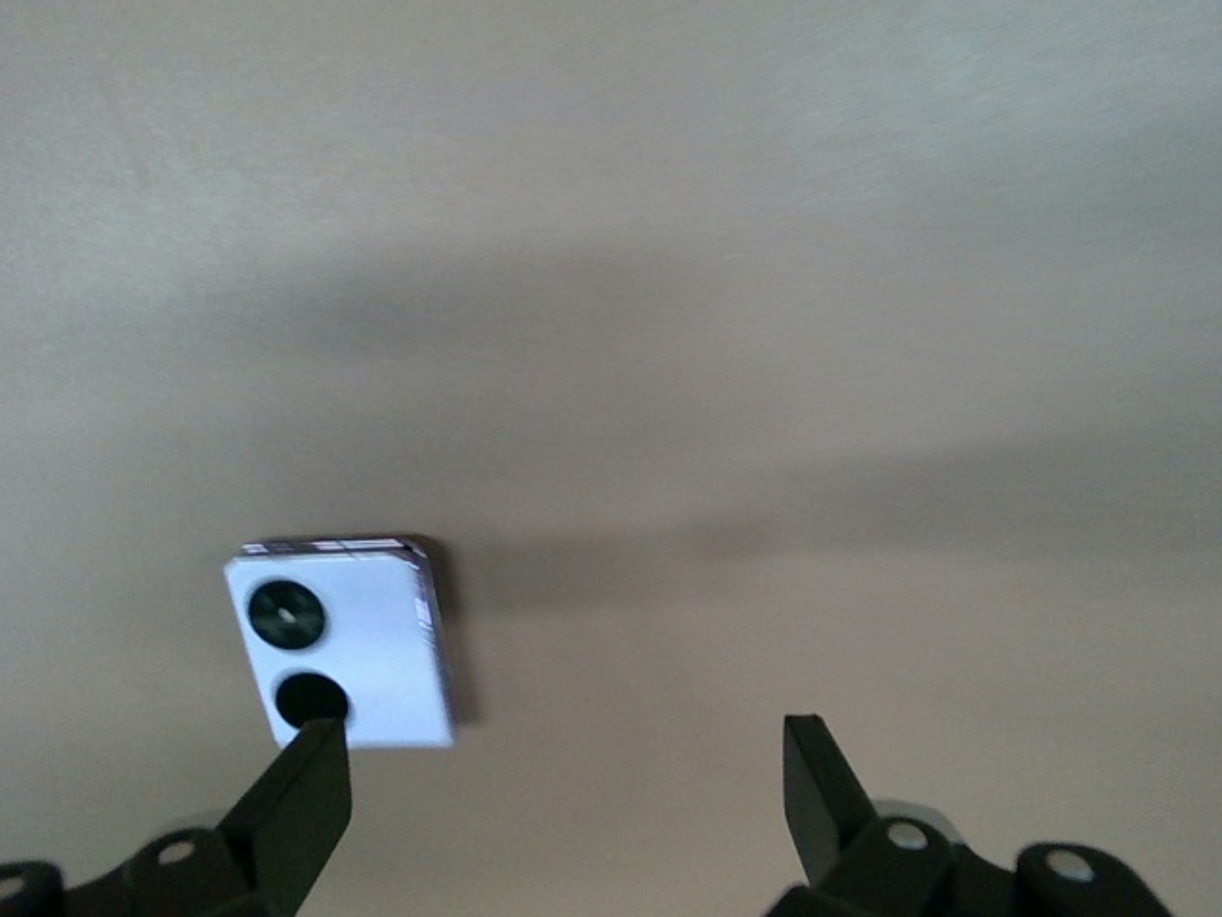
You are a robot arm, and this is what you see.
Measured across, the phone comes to 7.5 cm.
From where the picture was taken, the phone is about 26.5 cm away.
